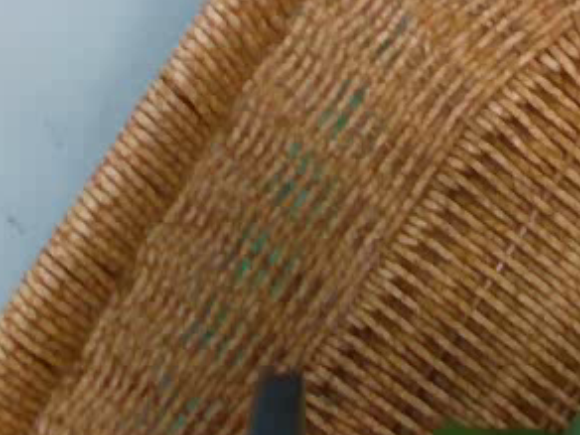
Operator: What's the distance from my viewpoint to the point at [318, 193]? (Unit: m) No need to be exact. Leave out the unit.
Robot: 0.29
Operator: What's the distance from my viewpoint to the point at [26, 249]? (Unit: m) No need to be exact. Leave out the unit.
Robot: 0.35
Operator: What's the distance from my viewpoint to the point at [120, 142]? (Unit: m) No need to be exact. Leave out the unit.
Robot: 0.26
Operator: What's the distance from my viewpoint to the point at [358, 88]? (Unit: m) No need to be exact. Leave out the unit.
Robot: 0.29
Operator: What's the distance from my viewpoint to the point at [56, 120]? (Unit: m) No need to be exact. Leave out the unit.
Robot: 0.35
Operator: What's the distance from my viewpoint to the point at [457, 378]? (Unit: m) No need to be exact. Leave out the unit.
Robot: 0.29
